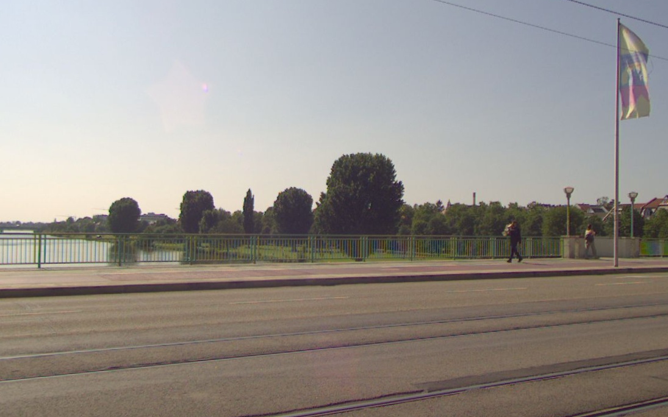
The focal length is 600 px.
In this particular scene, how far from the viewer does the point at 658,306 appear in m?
11.2

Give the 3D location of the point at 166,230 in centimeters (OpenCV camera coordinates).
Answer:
(-577, 73, 2016)

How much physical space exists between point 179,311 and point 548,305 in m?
6.62

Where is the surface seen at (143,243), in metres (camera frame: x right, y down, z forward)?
(-6.45, 1.14, 19.73)

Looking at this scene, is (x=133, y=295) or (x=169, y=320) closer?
(x=169, y=320)

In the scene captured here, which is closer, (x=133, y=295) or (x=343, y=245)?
(x=133, y=295)

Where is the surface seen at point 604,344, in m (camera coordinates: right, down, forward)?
(3.20, 1.56, 7.48)

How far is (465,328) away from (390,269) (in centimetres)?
1079

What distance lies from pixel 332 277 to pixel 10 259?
9758 millimetres

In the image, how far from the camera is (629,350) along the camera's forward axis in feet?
23.7

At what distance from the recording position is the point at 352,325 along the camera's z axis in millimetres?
8290

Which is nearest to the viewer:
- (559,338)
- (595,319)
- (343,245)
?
(559,338)

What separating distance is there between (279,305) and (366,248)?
1395 cm

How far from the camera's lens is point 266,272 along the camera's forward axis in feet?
55.0

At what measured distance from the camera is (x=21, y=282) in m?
13.2

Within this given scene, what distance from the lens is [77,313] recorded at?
380 inches

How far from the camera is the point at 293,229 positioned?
22.9 m

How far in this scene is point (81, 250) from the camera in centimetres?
1861

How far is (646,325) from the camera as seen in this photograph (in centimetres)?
903

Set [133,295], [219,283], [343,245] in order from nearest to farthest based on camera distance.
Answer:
[133,295]
[219,283]
[343,245]

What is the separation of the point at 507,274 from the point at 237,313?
12.7 metres

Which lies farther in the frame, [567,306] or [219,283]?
[219,283]

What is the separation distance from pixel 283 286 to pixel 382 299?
3588 mm
